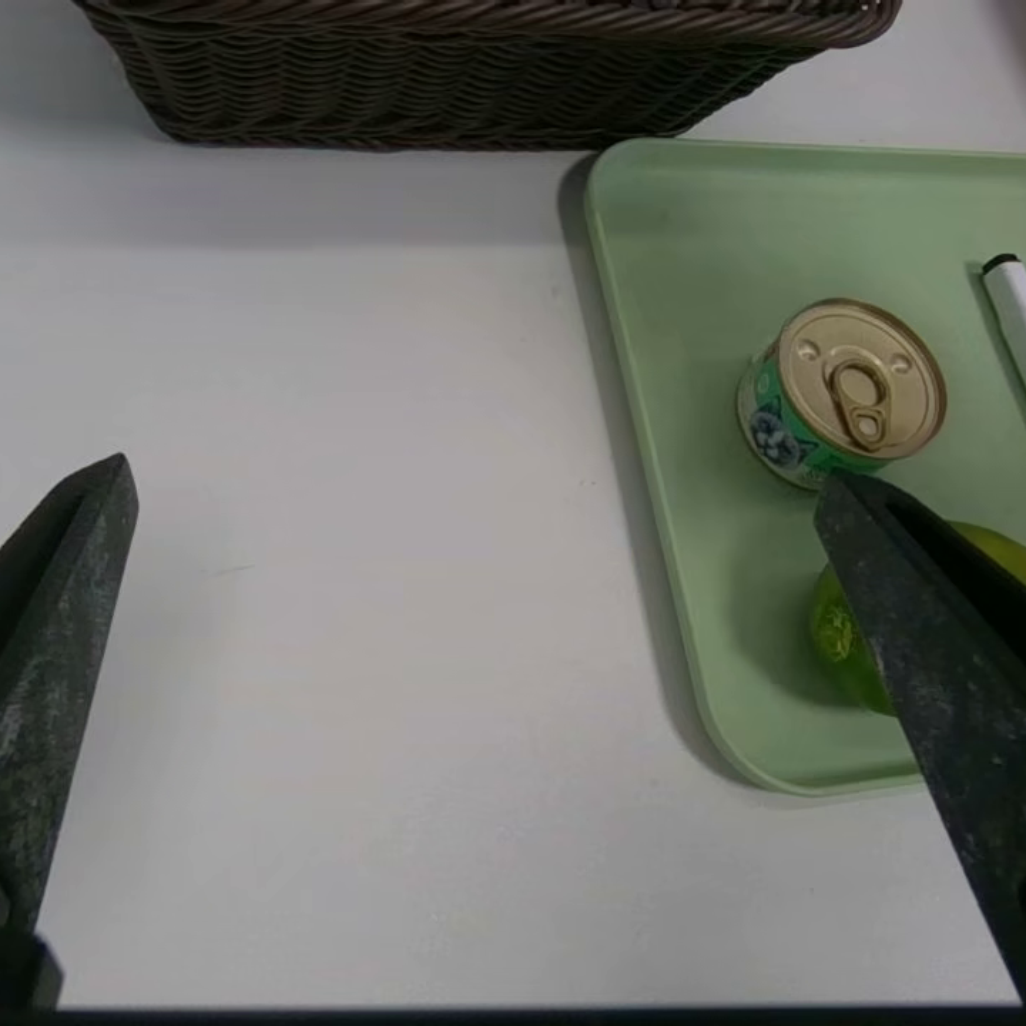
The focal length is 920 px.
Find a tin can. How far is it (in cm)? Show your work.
Position in the image: (842, 389)
Edge pixels: (746, 438), (925, 348)
Apparent size = √((925 - 746)² + (438 - 348)²) = 200 px
Actual size ≈ 7.4 cm
Depth = focal length × actual size / apparent size = 920 × 7.4 / 200 = 34.0 cm
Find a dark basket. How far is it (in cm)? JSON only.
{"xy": [261, 73], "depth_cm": 31.0}
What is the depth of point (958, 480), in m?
0.36
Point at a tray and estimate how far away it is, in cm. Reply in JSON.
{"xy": [741, 230], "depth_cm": 39.0}
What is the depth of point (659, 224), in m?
0.38
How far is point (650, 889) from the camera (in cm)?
28.3
